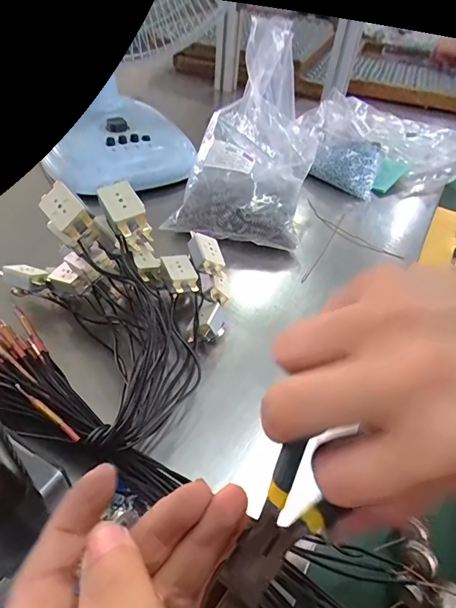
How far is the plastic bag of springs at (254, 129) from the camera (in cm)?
57.6
